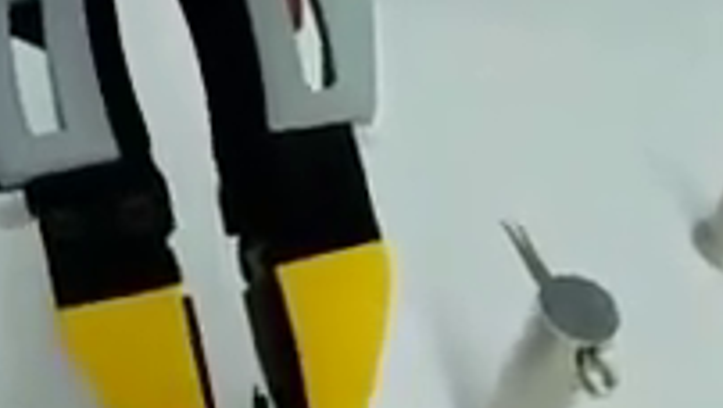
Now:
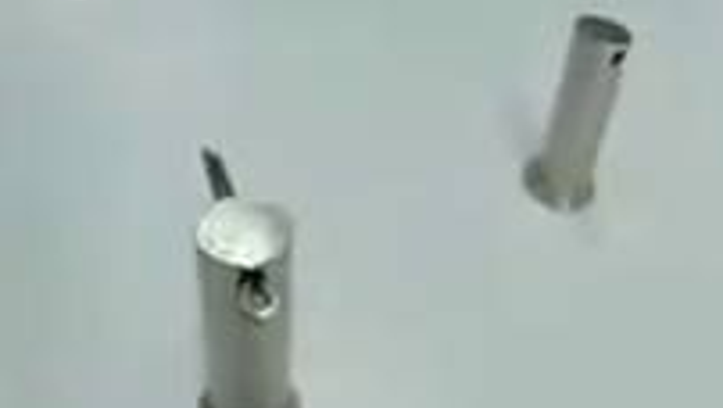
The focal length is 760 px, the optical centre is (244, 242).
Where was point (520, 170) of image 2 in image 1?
[689, 228]
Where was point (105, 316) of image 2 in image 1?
hidden
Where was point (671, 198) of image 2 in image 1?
out of view
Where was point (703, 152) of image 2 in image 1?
out of view
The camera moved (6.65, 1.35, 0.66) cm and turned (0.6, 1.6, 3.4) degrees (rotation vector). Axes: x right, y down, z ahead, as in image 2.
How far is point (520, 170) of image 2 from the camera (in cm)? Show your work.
Match in image 1: (689, 228)
Lens distortion: too large to triangulate
Estimated depth ≈ 26.0 cm
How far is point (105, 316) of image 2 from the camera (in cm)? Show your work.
Match in image 1: hidden, so can't triangulate
Estimated depth ≈ 21.5 cm
